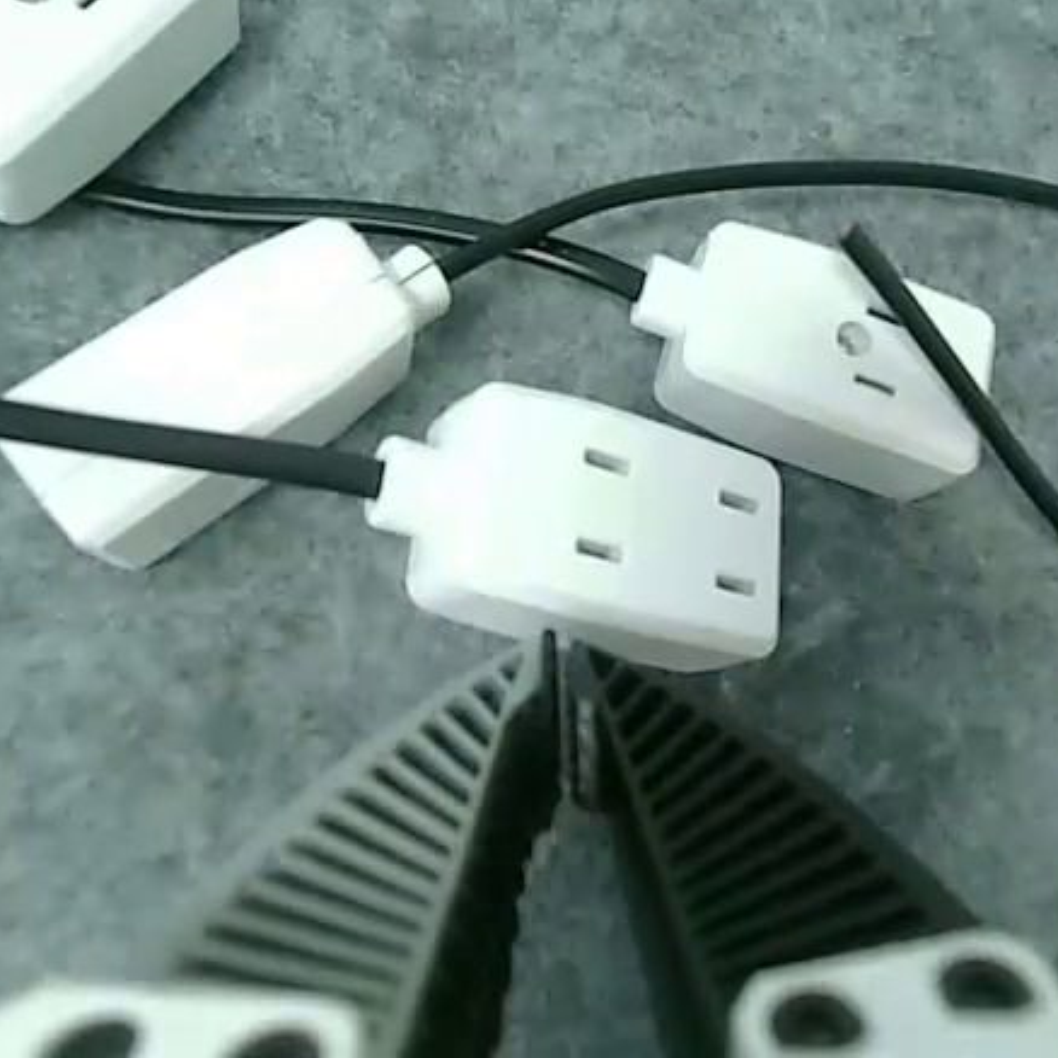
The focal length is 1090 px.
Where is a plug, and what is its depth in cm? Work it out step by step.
Pixel: (556, 513)
Opposite edges: (384, 484), (779, 566)
Apparent size = √((779 − 384)² + (566 − 484)²) = 403 px
Actual size ≈ 5.5 cm
Depth = focal length × actual size / apparent size = 1090 × 5.5 / 403 = 14.9 cm
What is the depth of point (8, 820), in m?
0.139
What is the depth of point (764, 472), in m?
0.156
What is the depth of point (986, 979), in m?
0.076
